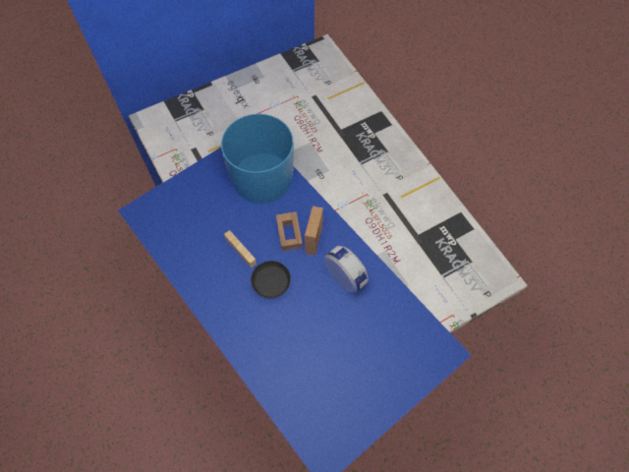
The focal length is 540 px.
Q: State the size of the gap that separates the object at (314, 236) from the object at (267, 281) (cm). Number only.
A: 4.8
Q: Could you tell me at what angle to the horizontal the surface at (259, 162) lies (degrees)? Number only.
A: 0
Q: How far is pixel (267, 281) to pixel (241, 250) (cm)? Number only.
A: 7.7
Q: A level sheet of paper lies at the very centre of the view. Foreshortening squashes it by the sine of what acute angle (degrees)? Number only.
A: 63
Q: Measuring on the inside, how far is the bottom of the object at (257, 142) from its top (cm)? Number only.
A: 11.8
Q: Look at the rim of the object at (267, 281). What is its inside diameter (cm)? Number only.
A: 7.2
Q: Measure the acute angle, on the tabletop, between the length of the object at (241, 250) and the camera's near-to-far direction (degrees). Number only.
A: 42
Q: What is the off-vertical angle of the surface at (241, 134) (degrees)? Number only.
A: 2
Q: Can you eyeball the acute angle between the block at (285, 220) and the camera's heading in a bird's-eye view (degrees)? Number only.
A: 11
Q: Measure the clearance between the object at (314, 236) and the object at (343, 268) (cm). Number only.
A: 2.8
